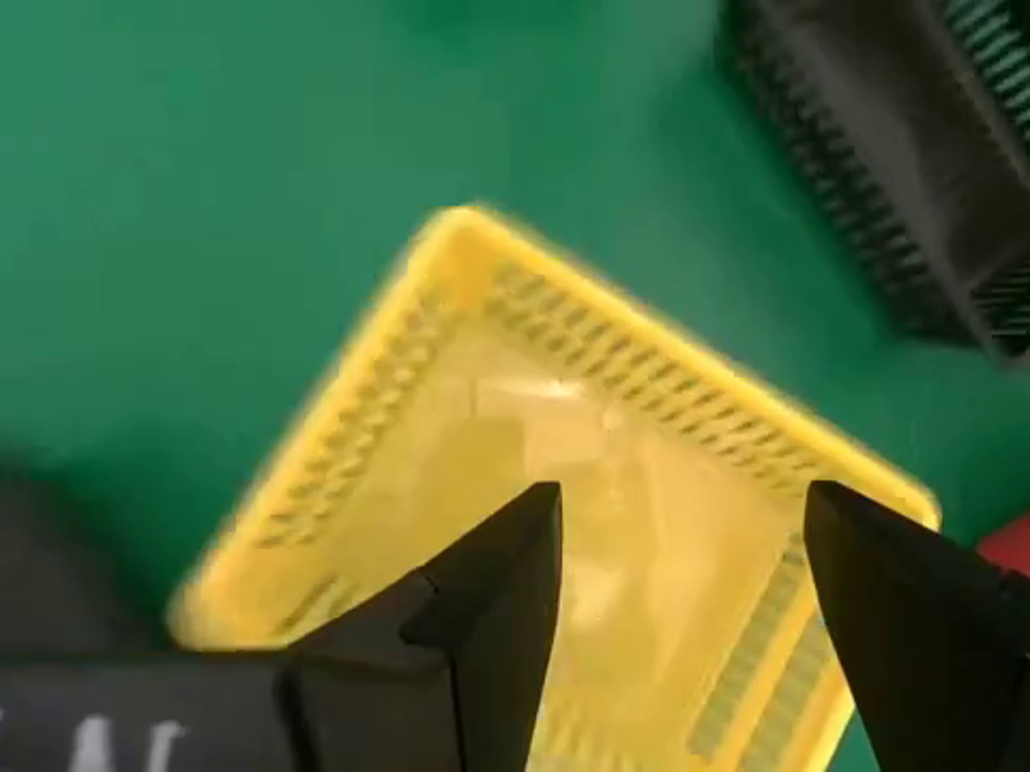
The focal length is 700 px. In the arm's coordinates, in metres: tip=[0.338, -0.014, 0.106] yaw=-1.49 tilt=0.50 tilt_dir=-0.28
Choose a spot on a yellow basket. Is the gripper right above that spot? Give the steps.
Yellow basket: at (625, 515)
Where the gripper would land: (588, 485)
Offset right in the image ≈ 0.011 m
Offset up in the image ≈ -0.009 m
Image right, in the arm's axes = (cos(yaw), sin(yaw)) = (cos(-1.49), sin(-1.49)) = (0.081, -0.997)
Image up, in the arm's axes = (-sin(yaw), cos(yaw)) = (0.997, 0.081)
Move = offset right · image right + offset up · image up = 0.011 · (0.081, -0.997) + (-0.009) · (0.997, 0.081) = (-0.008, -0.012) m
Goal = tip + move = (0.338, -0.014) + (-0.008, -0.012) = (0.330, -0.026) m
Length of the move = √((-0.008)² + (-0.012)²) = 0.014 m
Lined up (within 0.02 m)? 0.014 < 0.02, so yes
